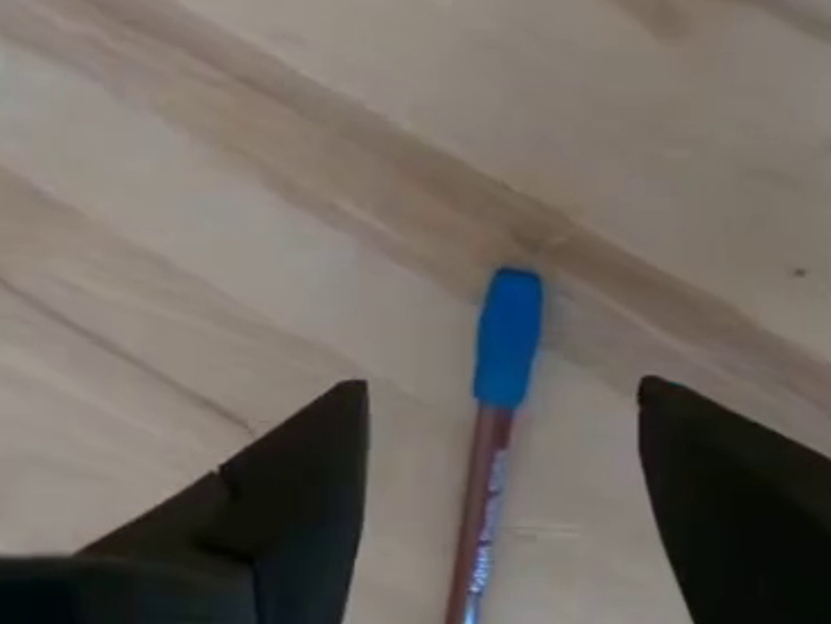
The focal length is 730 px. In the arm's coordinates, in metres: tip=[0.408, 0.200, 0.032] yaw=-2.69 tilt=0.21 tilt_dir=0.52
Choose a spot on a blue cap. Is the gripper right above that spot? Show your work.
Blue cap: pixel (511, 333)
Going straight down, the gripper lands at: (520, 335)
Error right in the picture ≈ -0.002 m
Error up in the picture ≈ 0.000 m
Picture right, in the arm's axes = (cos(yaw), sin(yaw)) = (cos(-2.69), sin(-2.69)) = (-0.900, -0.436)
Picture up, in the arm's axes = (-sin(yaw), cos(yaw)) = (0.436, -0.900)
Move = error right × picture right + error up × picture up = -0.002 × (-0.900, -0.436) + 0.000 × (0.436, -0.900) = (0.002, 0.001) m
Goal = tip + move = (0.408, 0.200) + (0.002, 0.001) = (0.410, 0.201) m
Length of the move = √(0.002² + 0.001²) = 0.002 m
Lined up (within 0.02 m)? 0.002 < 0.02, so yes
